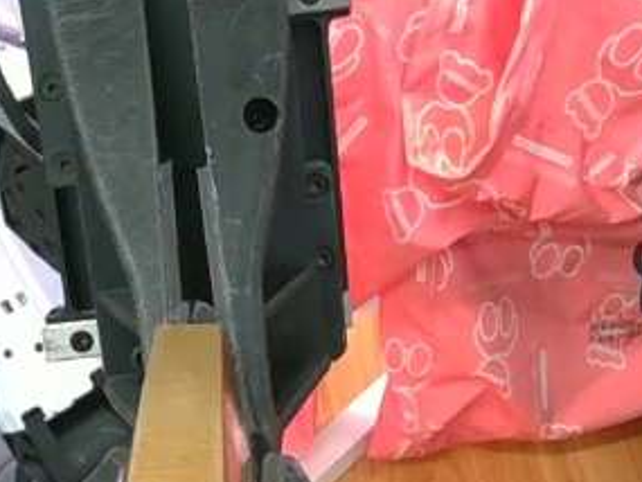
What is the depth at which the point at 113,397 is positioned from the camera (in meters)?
0.226

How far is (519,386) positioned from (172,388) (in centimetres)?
56.4

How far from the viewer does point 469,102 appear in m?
0.523

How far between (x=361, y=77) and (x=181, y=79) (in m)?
0.335

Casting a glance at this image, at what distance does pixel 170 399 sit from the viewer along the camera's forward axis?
0.106 m

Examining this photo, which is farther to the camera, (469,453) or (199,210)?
(469,453)

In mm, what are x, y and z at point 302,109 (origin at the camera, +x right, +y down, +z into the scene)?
(-5, -31, 241)

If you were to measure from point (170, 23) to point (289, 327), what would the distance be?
0.073m

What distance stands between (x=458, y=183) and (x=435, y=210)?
0.119 feet

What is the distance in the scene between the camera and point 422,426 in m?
0.662

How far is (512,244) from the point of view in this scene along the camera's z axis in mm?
622

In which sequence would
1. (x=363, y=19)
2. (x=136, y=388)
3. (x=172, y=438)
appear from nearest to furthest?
(x=172, y=438) < (x=136, y=388) < (x=363, y=19)

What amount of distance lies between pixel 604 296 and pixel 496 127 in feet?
0.701

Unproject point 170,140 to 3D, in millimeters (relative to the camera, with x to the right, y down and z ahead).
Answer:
(-33, -21, 210)

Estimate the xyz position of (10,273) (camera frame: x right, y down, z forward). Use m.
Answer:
(-0.176, 0.019, 0.541)

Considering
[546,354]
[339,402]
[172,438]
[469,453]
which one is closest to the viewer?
[172,438]

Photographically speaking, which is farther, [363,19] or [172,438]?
[363,19]

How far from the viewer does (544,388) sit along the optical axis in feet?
2.172

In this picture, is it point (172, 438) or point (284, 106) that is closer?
point (172, 438)

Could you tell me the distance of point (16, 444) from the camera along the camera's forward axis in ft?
1.758

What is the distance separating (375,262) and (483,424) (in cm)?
15.8

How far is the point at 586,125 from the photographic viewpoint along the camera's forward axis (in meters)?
0.549

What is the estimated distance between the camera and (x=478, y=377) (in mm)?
639
